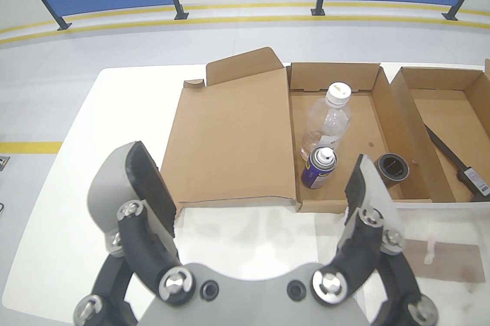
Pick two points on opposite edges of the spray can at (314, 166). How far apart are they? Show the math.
Actual size ≈ 4.0 cm
Edges: (306, 163), (331, 172)
Apparent size = √((331 − 306)² + (172 − 163)²) = 27 px
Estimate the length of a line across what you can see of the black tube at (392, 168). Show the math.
Actual size ≈ 5.0 cm
Edges: (385, 153), (399, 181)
Apparent size = √((399 − 385)² + (181 − 153)²) = 31 px
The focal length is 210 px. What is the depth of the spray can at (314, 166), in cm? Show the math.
Depth = focal length × actual size / apparent size = 210 × 4.0 / 27 = 31.1 cm
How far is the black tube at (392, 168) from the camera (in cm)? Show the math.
Depth = focal length × actual size / apparent size = 210 × 5.0 / 31 = 33.9 cm
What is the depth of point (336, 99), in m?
0.272
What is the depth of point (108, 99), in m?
0.540
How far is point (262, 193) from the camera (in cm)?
34.5
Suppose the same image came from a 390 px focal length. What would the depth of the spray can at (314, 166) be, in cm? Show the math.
Depth = focal length × actual size / apparent size = 390 × 4.0 / 27 = 57.8 cm
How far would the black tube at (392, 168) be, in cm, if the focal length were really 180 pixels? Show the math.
Depth = focal length × actual size / apparent size = 180 × 5.0 / 31 = 29.0 cm
